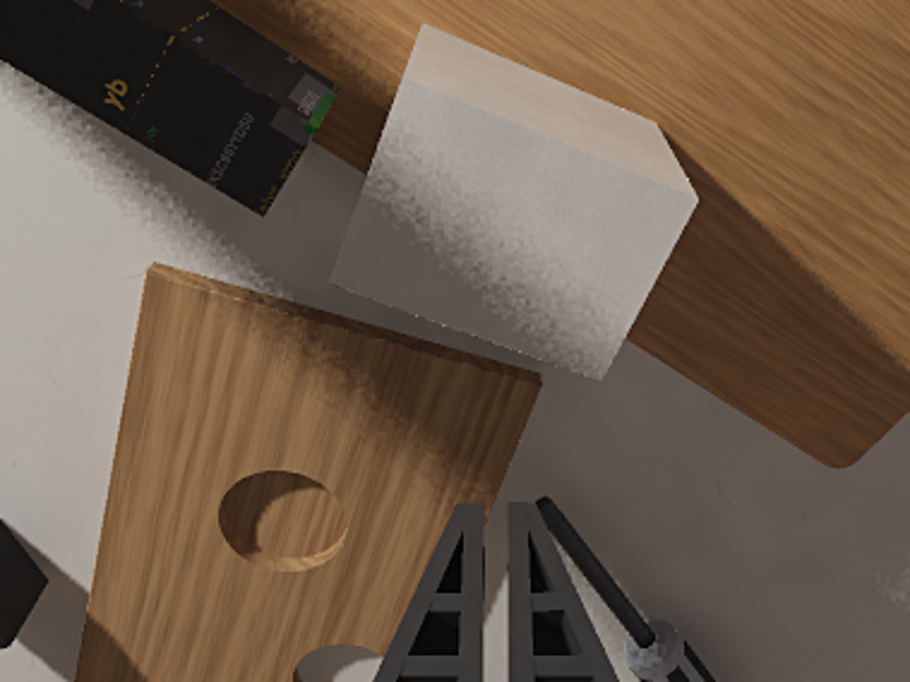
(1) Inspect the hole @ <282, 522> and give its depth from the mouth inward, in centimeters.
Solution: ~0.8cm
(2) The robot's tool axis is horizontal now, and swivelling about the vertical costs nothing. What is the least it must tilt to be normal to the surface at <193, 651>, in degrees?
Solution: ~90 degrees
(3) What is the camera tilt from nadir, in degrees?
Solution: ~28 degrees
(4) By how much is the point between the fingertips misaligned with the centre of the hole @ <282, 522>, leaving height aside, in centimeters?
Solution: ~17.7cm
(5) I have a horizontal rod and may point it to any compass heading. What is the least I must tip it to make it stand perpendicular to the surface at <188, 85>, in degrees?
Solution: ~90 degrees
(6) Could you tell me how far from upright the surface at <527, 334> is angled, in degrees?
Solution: ~90 degrees
